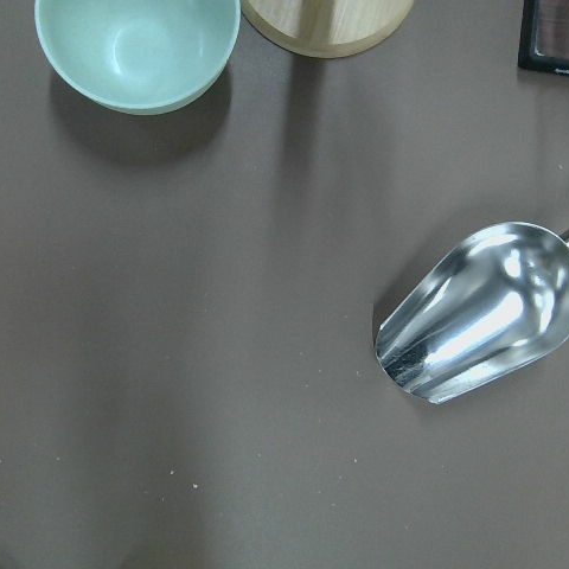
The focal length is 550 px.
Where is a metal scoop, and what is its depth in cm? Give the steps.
Location: (503, 299)
Endpoints: (488, 227), (550, 352)
Span in pixels = √((550 - 488)² + (352 - 227)²) = 140 px
True span ≈ 9.5 cm
Depth = focal length · true span / span in pixels = 550 · 9.5 / 140 = 37.3 cm
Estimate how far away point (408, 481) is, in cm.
40.0
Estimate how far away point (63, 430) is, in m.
0.39
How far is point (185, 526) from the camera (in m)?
0.39
